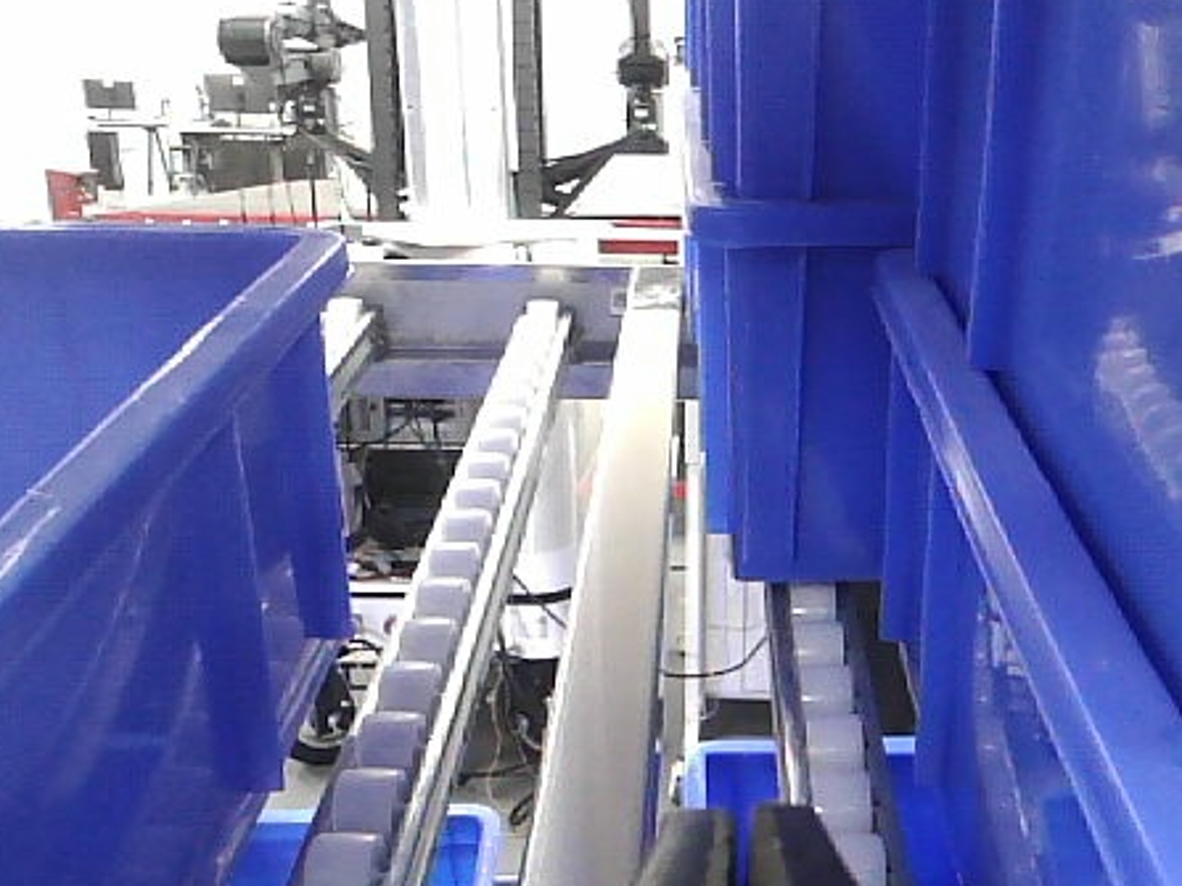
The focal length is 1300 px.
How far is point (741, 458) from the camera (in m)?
0.572
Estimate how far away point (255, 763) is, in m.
0.447
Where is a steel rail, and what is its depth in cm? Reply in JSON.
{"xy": [614, 649], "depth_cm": 52.3}
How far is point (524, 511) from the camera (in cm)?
73.7
